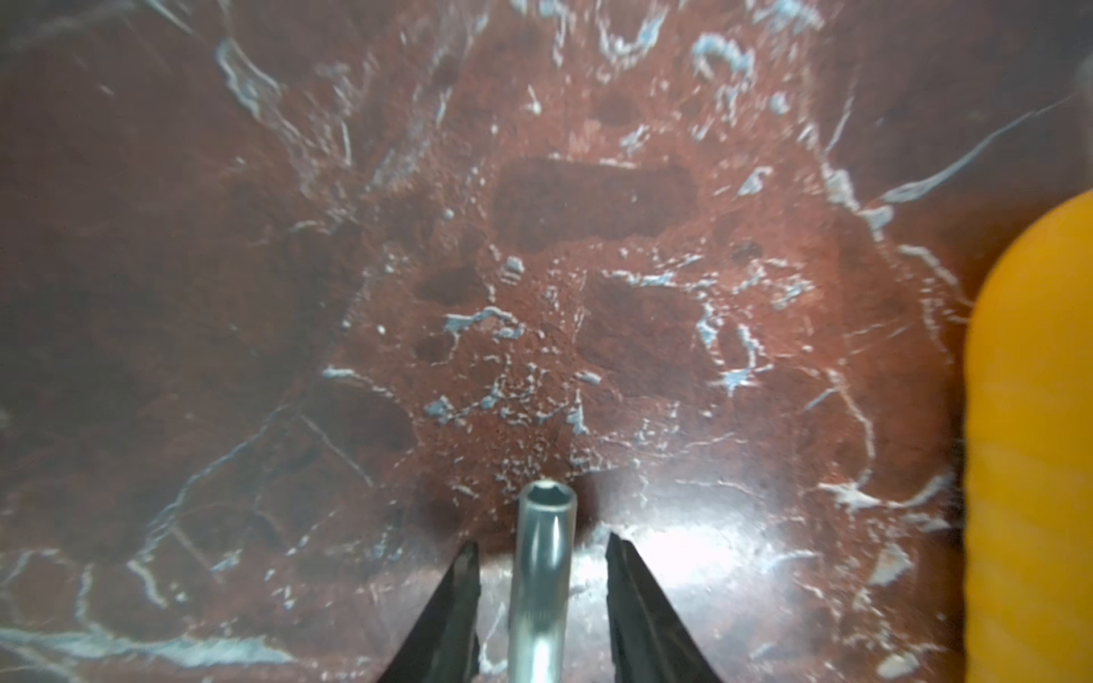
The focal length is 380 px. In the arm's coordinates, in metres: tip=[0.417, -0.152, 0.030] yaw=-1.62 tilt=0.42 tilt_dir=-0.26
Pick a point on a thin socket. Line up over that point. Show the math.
Thin socket: at (548, 499)
Spot straight below the gripper: (546, 556)
Error right in the image ≈ 0.000 m
Error up in the image ≈ 0.013 m
Image right, in the arm's axes = (cos(yaw), sin(yaw)) = (cos(-1.62), sin(-1.62)) = (-0.049, -0.999)
Image up, in the arm's axes = (-sin(yaw), cos(yaw)) = (0.999, -0.049)
Move = error right × image right + error up × image up = 0.000 × (-0.049, -0.999) + 0.013 × (0.999, -0.049) = (0.013, -0.001) m
Goal = tip + move = (0.417, -0.152) + (0.013, -0.001) = (0.430, -0.153) m
Length of the move = √(0.013² + (-0.001)²) = 0.013 m
Lined up before moving (within 0.02 m)? 0.013 < 0.02, so yes
